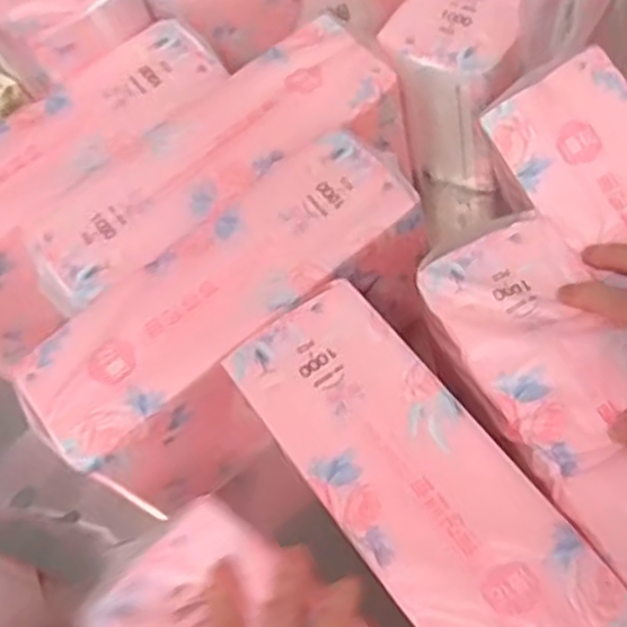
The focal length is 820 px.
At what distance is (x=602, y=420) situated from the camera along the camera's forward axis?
40.9 centimetres

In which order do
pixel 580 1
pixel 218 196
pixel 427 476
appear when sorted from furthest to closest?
pixel 580 1
pixel 218 196
pixel 427 476

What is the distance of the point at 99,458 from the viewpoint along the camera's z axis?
47.2 centimetres

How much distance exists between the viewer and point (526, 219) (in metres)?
0.48

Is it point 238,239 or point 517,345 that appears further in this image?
point 238,239

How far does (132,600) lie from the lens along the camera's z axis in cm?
41.7

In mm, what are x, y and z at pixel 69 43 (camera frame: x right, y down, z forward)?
(-159, -179, 593)

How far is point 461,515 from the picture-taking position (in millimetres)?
402

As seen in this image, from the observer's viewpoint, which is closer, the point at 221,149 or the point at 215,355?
the point at 215,355

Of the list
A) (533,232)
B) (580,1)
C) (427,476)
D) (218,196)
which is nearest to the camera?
(427,476)

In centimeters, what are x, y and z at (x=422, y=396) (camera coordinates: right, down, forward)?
(6.0, 4.5, 44.0)

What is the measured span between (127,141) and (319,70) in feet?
0.45

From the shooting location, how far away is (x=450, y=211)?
673 mm

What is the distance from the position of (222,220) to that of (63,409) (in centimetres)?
14.6

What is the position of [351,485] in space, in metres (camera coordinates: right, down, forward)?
(0.021, 0.090, 0.425)

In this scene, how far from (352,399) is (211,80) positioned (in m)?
0.27

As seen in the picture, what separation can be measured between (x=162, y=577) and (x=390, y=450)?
0.13 m

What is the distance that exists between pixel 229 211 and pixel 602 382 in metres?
0.25

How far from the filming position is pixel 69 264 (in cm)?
53.6

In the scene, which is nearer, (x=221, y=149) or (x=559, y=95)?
(x=559, y=95)

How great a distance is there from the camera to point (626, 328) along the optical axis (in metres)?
0.42

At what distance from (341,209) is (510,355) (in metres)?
0.15

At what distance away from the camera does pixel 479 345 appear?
0.44 m
